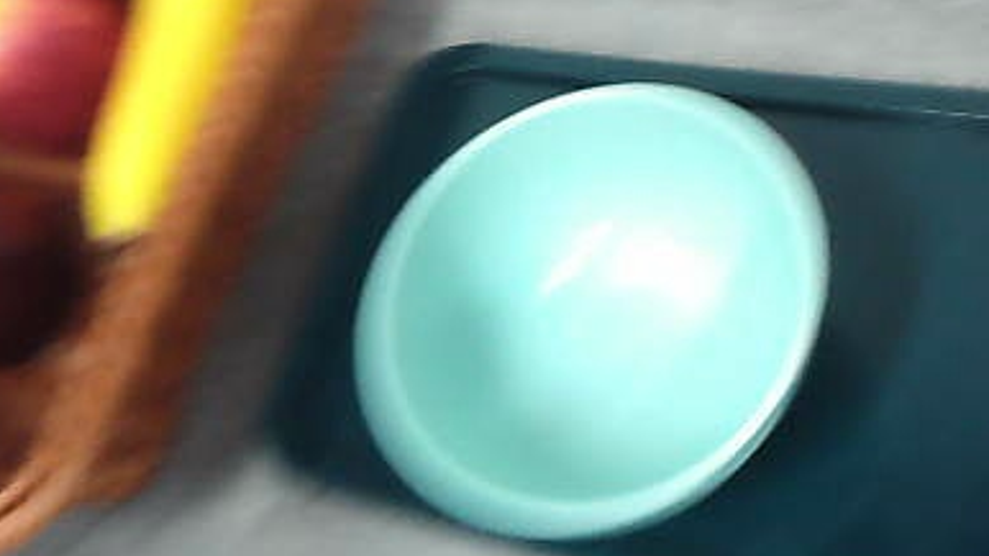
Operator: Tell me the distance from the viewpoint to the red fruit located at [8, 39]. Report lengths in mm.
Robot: Approximately 388 millimeters.
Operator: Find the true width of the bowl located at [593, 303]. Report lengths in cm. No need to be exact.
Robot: Approximately 13 centimeters.
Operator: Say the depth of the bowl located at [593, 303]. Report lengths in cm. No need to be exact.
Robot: Approximately 35 centimeters.
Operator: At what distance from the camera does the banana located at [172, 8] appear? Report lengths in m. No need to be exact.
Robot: Approximately 0.38 meters.
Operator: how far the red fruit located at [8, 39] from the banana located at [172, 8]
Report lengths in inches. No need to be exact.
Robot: Approximately 2 inches.
